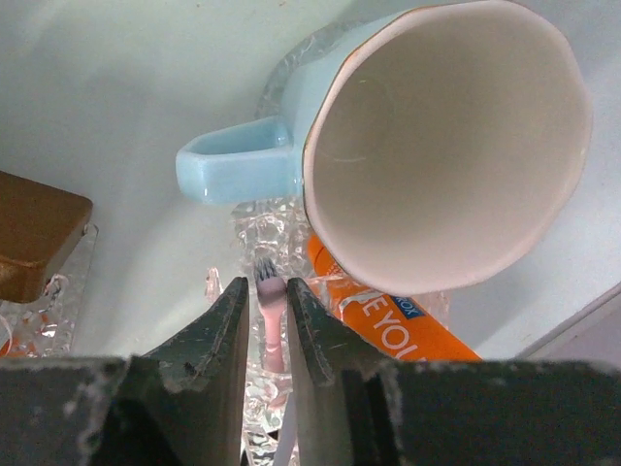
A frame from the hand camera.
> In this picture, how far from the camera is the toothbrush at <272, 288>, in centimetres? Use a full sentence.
From where the picture was taken, the toothbrush at <272, 288> is about 13.7 centimeters away.
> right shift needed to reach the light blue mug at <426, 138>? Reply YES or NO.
YES
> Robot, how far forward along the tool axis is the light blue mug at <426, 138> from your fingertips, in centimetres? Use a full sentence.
The along-axis distance from the fingertips to the light blue mug at <426, 138> works out to 5.7 centimeters.
